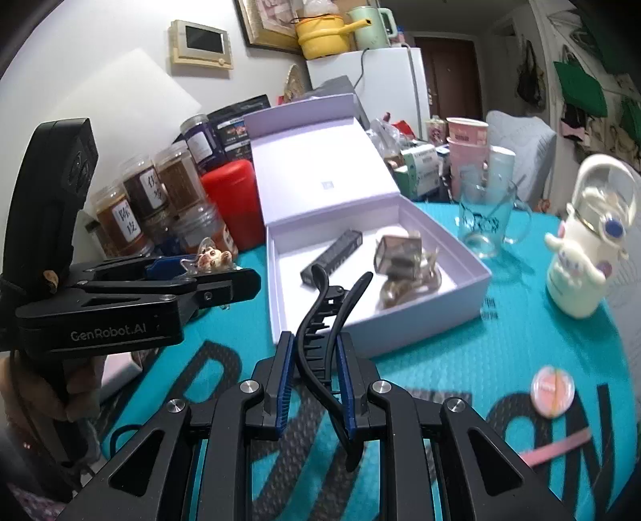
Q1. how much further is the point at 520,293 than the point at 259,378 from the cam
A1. 15.2 cm

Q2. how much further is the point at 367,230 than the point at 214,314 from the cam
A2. 7.7 cm

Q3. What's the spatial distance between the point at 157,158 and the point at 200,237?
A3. 14.7 cm

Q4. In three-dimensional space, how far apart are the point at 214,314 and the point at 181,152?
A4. 24.8 cm

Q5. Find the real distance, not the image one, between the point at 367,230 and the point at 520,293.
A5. 26.1 cm

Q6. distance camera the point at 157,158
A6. 29.0 cm

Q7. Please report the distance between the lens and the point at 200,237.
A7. 34.2 cm

